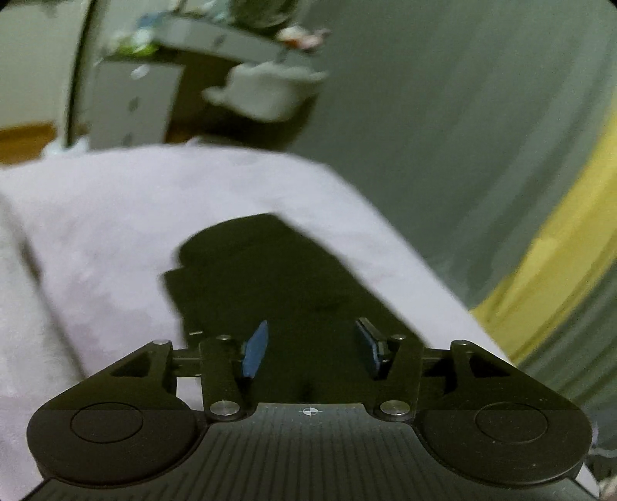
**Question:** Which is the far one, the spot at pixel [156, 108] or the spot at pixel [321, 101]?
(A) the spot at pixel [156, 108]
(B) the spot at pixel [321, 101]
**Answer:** (B) the spot at pixel [321, 101]

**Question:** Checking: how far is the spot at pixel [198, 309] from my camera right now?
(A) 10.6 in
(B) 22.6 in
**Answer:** (A) 10.6 in

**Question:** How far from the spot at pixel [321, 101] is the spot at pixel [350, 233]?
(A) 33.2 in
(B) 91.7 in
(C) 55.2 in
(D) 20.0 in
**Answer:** (C) 55.2 in

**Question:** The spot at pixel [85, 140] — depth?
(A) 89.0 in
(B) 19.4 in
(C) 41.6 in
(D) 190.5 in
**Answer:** (C) 41.6 in

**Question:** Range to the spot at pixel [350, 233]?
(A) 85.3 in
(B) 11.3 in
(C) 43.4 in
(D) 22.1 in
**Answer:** (D) 22.1 in

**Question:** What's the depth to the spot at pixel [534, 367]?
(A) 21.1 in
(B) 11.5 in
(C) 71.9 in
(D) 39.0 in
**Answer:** (D) 39.0 in

